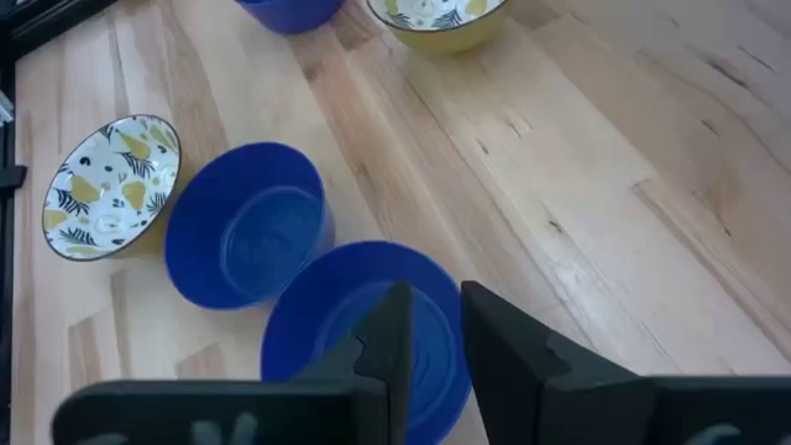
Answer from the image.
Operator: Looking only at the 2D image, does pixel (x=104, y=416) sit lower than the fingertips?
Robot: yes
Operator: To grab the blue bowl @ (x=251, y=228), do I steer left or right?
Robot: left
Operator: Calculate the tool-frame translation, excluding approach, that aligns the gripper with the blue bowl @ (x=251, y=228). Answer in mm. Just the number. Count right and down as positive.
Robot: (-124, 55)
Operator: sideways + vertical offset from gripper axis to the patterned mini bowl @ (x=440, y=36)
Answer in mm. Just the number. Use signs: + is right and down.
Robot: (18, -80)
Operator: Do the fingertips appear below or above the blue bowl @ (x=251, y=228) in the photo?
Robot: below
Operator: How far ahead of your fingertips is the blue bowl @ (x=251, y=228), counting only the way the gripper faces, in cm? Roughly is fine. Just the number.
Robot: 19
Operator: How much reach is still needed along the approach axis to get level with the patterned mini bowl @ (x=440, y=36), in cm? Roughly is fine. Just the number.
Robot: 21
